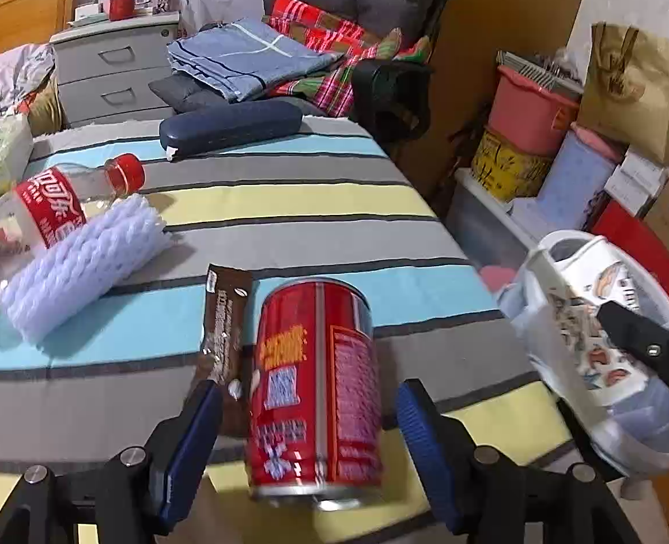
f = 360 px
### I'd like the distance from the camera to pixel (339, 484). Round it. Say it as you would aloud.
Nine centimetres

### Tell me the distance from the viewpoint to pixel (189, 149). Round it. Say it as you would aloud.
Twenty-nine centimetres

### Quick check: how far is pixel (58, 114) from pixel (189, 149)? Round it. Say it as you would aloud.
Ninety centimetres

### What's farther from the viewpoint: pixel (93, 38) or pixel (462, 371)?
Pixel (93, 38)

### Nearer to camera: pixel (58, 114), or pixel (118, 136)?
Pixel (118, 136)

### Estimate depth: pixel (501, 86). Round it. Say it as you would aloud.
Eighty-three centimetres

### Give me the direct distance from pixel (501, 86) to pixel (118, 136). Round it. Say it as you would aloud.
Ninety-six centimetres

